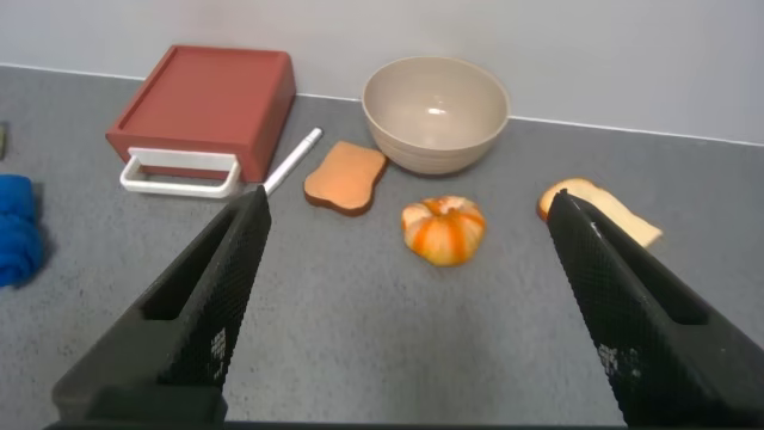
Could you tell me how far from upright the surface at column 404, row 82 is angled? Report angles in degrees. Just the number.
26
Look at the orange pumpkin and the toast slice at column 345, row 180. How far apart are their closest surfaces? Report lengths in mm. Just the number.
44
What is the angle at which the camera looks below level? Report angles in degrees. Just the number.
54
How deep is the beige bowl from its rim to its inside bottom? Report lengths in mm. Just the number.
81
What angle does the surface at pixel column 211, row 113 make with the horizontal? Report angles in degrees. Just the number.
1
